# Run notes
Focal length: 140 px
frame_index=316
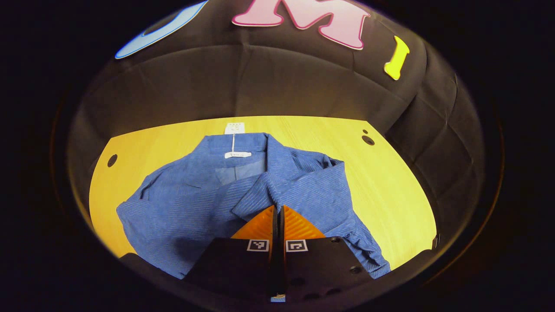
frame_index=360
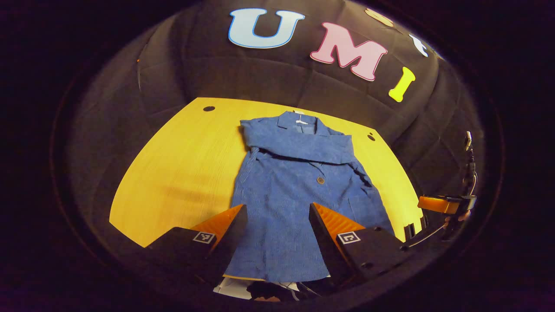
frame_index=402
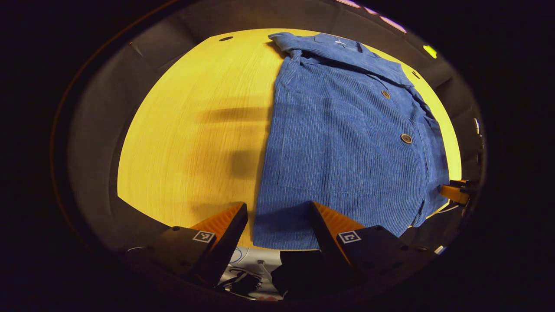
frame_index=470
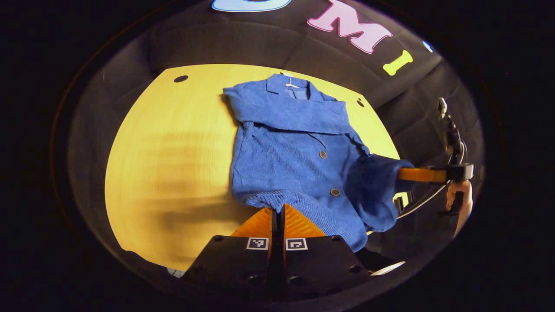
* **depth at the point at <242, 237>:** 8 cm
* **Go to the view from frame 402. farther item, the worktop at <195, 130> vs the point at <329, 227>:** the worktop at <195, 130>
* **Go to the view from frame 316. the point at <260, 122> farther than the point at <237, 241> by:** 30 cm
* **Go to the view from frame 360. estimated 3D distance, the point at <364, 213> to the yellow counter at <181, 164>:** 51 cm
